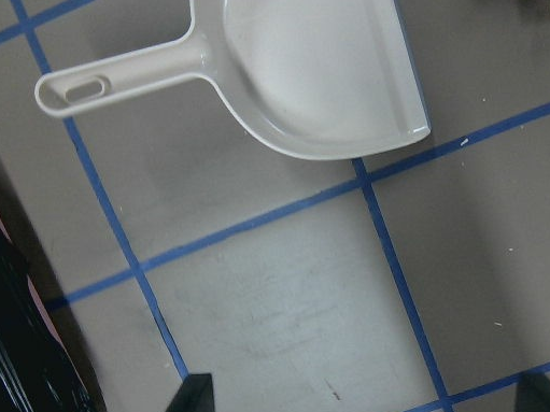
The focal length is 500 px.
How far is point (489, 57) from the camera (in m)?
0.444
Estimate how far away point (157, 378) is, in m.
0.521
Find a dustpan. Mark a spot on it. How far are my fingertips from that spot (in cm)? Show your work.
Where the fingertips would meet: pixel (365, 376), depth ≈ 15.9 cm
Dustpan: pixel (312, 73), depth ≈ 44.8 cm
Forward = object depth - fingertip depth = 44.8 - 15.9 = 28.9 cm
Right of the fingertips ≈ -2.7 cm
Down from the fingertips ≈ -20.0 cm
Distance = sqrt(forward^2 + right^2 + down^2) = sqrt(28.9^2 + (-2.7)^2 + (-20.0)^2) = 35.2 cm
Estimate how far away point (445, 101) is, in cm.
45.3
